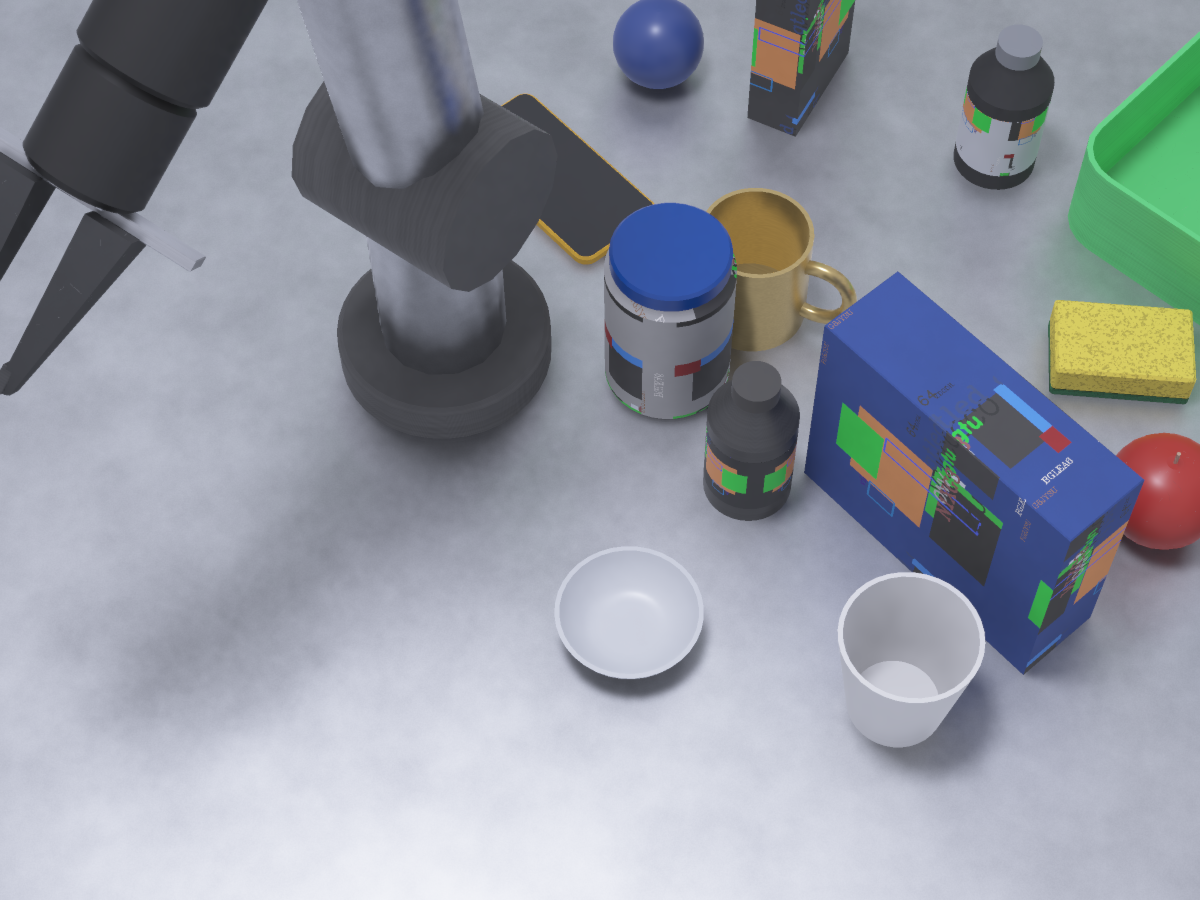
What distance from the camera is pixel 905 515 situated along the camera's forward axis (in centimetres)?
133.2

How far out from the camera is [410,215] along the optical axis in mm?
1247

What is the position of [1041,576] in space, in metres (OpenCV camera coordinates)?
(0.254, 0.073, 1.241)

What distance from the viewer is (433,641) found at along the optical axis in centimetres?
134.8

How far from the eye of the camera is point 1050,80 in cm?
147.4

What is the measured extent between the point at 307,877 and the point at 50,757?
7.05 inches

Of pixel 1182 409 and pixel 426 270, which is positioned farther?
pixel 1182 409

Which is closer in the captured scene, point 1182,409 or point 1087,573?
point 1087,573

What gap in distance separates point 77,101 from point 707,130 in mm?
682

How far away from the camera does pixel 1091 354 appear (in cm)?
142.6

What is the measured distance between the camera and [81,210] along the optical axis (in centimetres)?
153.4

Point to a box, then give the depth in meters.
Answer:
(966, 469), 1.237 meters

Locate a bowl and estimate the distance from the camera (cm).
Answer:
[629,612], 135.3 cm

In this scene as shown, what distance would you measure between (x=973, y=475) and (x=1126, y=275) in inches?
13.04

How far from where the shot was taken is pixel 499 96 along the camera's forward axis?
158.9 cm

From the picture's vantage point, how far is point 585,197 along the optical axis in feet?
5.008

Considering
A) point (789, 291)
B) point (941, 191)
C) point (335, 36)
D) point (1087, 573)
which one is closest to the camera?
point (335, 36)

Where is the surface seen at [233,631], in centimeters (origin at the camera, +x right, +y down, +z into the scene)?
(-23.0, 11.4, 135.2)

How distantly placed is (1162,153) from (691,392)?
1.357ft
